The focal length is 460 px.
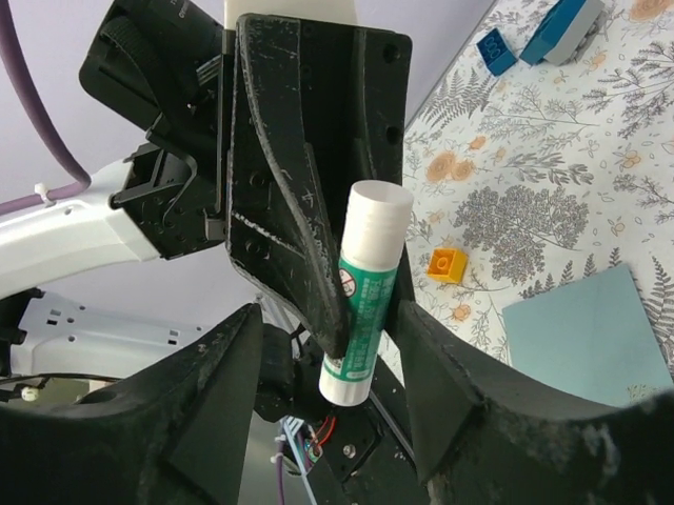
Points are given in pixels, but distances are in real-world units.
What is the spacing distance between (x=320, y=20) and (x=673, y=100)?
1.214 feet

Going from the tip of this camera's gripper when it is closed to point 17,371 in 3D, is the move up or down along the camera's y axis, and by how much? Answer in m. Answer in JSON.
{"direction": "down", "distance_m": 0.081}

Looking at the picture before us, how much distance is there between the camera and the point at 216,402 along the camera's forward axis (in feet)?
0.30

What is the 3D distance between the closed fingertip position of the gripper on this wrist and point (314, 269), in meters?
0.01

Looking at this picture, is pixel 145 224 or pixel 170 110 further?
pixel 145 224

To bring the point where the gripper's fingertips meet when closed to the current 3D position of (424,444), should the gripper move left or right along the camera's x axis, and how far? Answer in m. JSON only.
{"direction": "right", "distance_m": 0.023}

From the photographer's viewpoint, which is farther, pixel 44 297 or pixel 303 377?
pixel 303 377

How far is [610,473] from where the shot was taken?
0.04 meters

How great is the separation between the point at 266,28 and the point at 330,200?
7.2cm

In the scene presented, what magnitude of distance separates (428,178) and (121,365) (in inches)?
16.60

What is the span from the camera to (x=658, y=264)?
1.140 feet

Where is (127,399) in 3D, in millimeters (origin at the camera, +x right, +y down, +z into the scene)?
(-34, 24, 73)

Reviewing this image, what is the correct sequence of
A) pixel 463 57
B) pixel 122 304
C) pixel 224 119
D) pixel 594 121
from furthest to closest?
1. pixel 122 304
2. pixel 463 57
3. pixel 594 121
4. pixel 224 119

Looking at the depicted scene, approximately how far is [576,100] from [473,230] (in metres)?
0.17

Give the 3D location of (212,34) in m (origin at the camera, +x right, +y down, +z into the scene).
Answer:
(-0.065, -0.114, 0.236)

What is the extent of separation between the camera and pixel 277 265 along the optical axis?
0.613 feet

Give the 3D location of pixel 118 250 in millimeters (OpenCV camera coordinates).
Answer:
(-152, -1, 313)

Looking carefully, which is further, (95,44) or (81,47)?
(81,47)

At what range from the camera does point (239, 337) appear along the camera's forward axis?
0.12m

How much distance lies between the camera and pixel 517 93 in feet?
1.79

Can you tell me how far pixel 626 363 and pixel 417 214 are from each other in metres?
0.30

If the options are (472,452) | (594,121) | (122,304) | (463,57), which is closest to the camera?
(472,452)

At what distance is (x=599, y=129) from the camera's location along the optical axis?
0.44 m

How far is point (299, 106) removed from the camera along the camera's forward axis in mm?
167

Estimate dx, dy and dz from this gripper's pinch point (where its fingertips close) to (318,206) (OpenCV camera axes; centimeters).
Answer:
(-0.4, -3.6, 0.8)

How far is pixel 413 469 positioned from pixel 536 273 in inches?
8.59

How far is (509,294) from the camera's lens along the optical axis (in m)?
0.43
